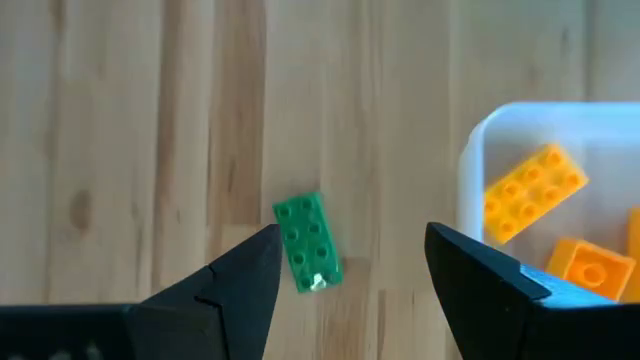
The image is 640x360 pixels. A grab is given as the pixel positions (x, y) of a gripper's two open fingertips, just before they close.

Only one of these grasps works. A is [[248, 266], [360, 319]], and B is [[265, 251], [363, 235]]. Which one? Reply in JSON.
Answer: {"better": "B", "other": "slips"}

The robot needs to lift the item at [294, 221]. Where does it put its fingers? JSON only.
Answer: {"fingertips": [[275, 250], [348, 228]]}

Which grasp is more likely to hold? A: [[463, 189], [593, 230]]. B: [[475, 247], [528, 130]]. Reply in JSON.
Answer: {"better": "B", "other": "blocked"}

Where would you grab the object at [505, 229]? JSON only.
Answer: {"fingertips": [[479, 249], [527, 130]]}

